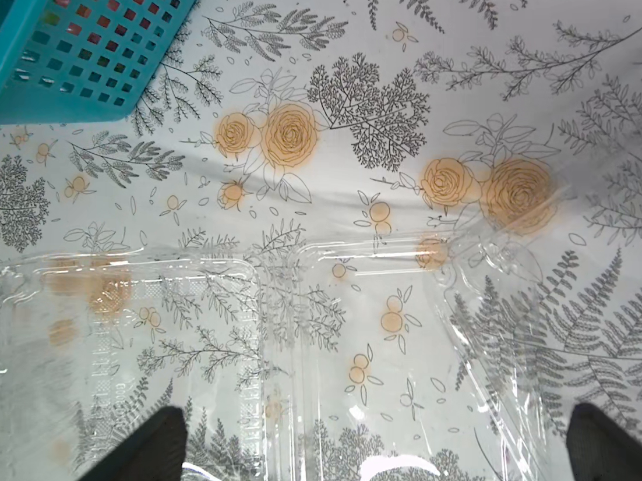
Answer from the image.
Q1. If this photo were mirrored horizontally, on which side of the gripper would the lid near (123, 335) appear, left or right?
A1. right

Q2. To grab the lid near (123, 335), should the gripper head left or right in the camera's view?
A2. left

